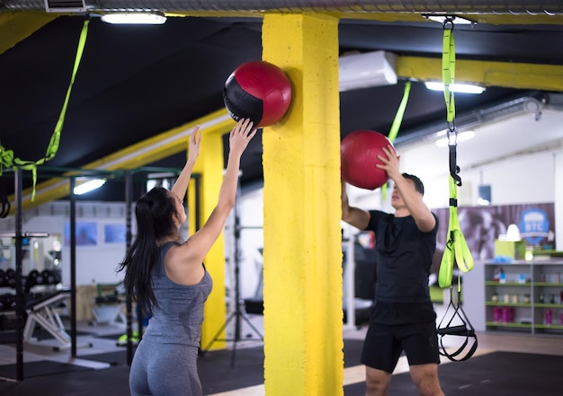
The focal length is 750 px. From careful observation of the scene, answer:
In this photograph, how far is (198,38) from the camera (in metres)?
7.02

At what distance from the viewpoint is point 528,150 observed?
15336mm

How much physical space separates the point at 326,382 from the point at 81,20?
11.6 ft

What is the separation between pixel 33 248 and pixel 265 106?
9.49m

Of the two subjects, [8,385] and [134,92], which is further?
[134,92]

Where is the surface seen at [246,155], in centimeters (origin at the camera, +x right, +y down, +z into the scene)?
(-56, -68, 1216)

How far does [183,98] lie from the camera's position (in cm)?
876

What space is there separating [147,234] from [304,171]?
1512mm

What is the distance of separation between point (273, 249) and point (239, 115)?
800mm

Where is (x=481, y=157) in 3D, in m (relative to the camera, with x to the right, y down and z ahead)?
(4.08, -0.82, 15.38)

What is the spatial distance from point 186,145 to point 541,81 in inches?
171

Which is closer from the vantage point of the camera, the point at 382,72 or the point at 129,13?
the point at 129,13

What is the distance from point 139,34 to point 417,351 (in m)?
4.01

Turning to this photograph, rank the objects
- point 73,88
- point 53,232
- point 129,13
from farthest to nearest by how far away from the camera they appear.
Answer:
point 53,232 → point 73,88 → point 129,13

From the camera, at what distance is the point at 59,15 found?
5.61 m

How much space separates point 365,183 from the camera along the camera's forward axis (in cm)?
403

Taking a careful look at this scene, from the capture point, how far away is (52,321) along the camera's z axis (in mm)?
9438

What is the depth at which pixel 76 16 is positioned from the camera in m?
5.90

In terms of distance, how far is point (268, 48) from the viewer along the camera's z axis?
4340 millimetres

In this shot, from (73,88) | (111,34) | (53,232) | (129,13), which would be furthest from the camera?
(53,232)

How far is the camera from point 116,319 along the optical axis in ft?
40.9

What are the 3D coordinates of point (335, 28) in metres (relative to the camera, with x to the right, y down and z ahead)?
(0.31, -0.99, 4.40)

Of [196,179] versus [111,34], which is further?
[196,179]
